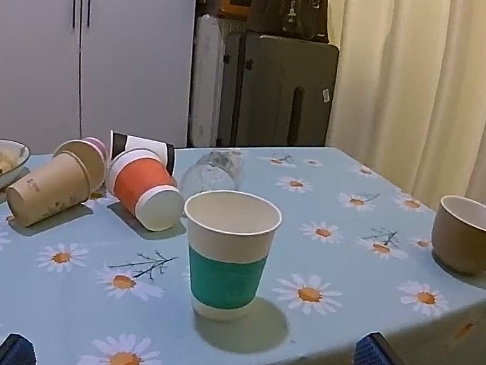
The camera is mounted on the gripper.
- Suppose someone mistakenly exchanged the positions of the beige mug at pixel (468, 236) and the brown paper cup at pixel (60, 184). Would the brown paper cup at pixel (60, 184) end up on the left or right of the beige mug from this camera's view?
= right
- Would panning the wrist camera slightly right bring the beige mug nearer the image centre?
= yes
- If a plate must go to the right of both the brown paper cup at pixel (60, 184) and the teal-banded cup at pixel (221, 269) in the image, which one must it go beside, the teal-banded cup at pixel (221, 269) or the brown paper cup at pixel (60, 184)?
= the teal-banded cup
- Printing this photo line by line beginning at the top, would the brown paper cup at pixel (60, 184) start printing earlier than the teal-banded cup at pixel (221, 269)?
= yes
